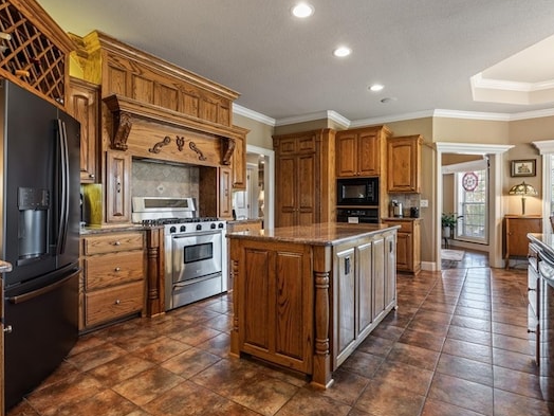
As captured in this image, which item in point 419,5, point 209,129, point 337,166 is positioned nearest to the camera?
point 419,5

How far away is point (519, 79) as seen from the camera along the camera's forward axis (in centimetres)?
477

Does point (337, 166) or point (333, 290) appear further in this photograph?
point (337, 166)

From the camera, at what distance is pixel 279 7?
2565 millimetres

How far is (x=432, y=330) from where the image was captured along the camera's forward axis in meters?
2.83

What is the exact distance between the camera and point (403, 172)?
5.33 metres

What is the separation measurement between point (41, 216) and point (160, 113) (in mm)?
1734

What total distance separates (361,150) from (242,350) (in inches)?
154

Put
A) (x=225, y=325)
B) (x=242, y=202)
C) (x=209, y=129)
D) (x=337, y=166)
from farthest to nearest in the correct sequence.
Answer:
(x=242, y=202) → (x=337, y=166) → (x=209, y=129) → (x=225, y=325)

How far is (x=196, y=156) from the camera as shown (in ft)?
13.2

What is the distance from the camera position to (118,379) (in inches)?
81.7

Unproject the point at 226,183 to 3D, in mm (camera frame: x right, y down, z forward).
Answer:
(-684, -331, 4459)

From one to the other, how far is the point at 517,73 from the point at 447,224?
14.6ft

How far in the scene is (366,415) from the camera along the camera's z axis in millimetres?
1709

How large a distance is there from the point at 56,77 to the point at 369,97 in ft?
12.5

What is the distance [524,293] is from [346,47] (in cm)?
359

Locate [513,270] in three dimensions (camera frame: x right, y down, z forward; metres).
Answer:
(3.89, 1.03, 5.32)

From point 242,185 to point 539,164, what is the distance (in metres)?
4.87

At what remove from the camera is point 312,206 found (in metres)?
5.54

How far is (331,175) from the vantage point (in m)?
5.46

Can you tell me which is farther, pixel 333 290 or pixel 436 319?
pixel 436 319

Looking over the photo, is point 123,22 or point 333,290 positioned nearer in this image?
point 333,290

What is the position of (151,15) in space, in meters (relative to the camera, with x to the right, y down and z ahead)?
(-1.02, -1.57, 2.67)
